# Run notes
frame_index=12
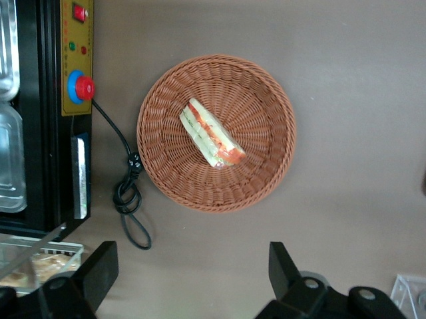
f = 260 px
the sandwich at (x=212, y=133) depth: 428 mm
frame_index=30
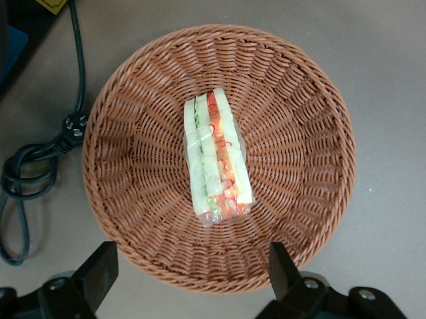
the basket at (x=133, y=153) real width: 290 mm
